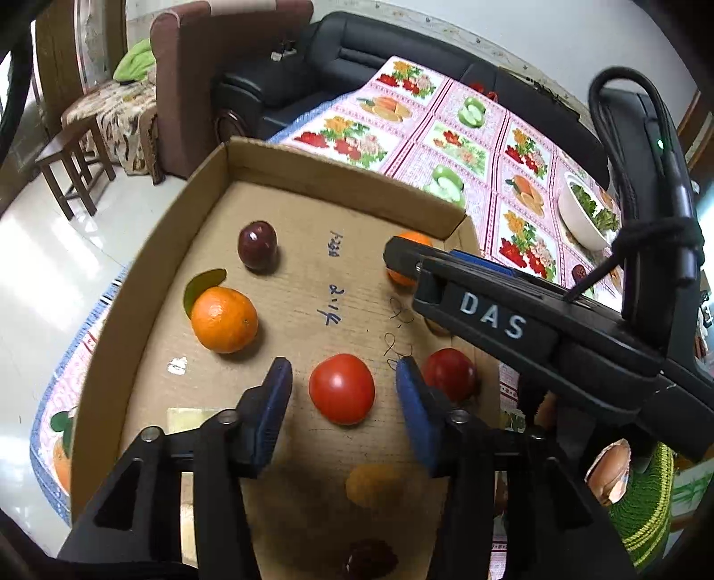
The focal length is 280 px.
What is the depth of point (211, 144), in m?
1.127
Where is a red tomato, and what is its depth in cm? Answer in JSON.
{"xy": [340, 383], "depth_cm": 11.8}
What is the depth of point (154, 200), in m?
1.115
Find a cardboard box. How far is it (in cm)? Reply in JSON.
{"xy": [303, 520], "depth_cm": 10.5}
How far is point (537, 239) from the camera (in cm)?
27.7
